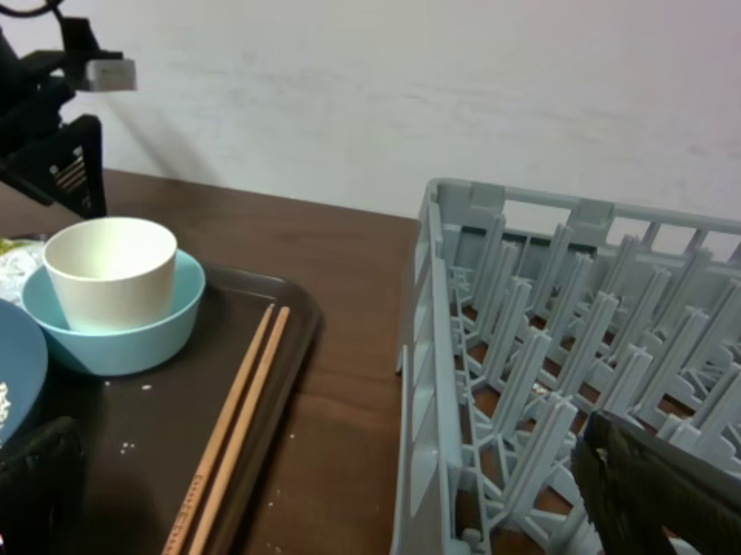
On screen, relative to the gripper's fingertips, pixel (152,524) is lower.
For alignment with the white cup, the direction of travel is left.
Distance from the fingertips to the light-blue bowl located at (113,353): 24.3 centimeters.
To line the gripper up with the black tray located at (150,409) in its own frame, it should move 10.8 centimeters to the left and 13.3 centimeters down.
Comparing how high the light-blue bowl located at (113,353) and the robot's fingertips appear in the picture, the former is higher.
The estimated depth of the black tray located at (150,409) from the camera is 31.0 centimeters.
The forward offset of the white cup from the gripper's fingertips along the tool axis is 23.2 centimeters.
